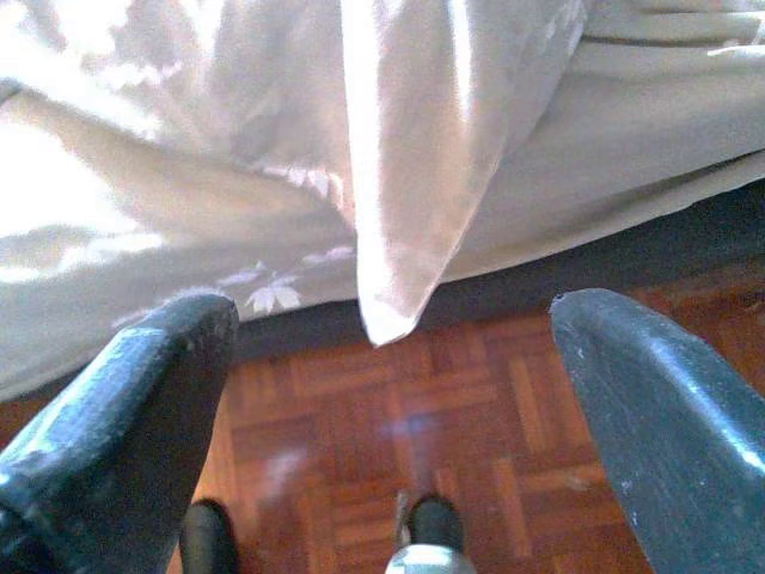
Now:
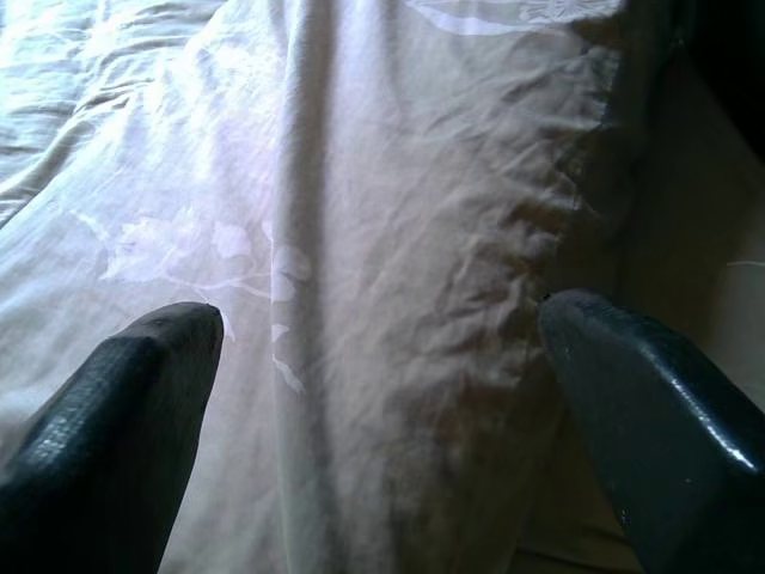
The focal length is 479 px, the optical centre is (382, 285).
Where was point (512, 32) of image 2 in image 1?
out of view
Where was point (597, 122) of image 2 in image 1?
out of view
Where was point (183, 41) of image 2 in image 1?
out of view
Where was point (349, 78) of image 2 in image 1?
out of view
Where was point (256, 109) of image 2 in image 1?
out of view
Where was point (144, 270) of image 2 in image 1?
out of view
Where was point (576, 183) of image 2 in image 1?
out of view
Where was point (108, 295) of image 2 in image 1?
out of view
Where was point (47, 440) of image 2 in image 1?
on the gripper
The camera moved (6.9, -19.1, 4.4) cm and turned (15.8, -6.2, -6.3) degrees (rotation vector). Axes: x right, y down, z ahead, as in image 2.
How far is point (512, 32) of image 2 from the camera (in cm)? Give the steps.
Match in image 1: out of view, so can't triangulate
Estimated depth ≈ 28.5 cm
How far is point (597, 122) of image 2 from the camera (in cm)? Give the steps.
Match in image 1: out of view, so can't triangulate
Estimated depth ≈ 26.1 cm
